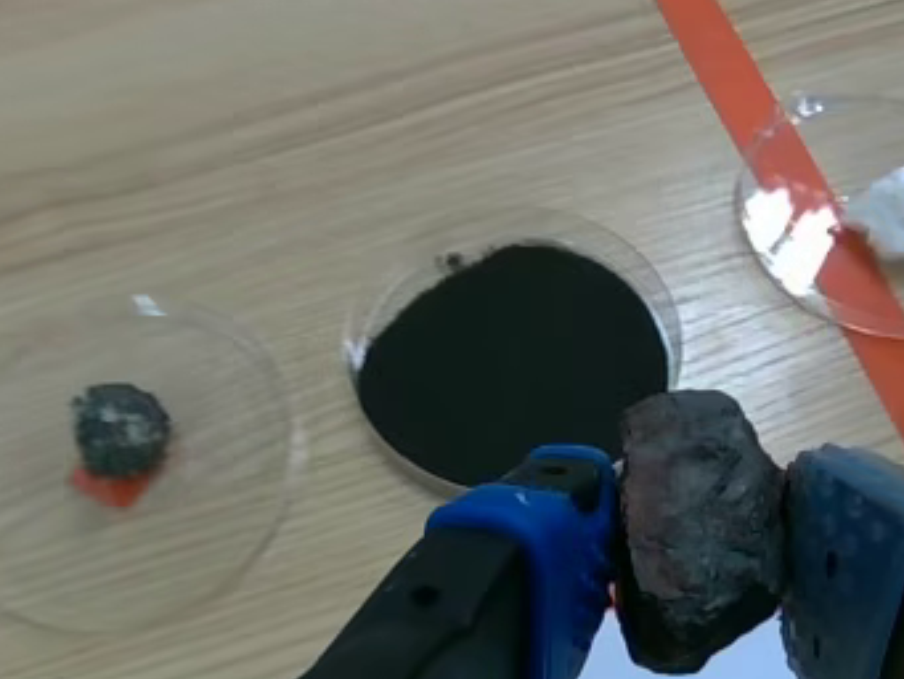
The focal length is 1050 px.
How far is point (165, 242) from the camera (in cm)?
29.9
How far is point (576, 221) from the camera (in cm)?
30.8
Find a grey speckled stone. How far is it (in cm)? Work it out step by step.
Position in the image: (698, 489)
Opposite edges: (702, 391), (702, 667)
Span in pixels = 667 - 391 = 276 px
Real span ≈ 3.7 cm
Depth = focal length · real span / span in pixels = 1050 · 3.7 / 276 = 14.1 cm
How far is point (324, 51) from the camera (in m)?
0.332
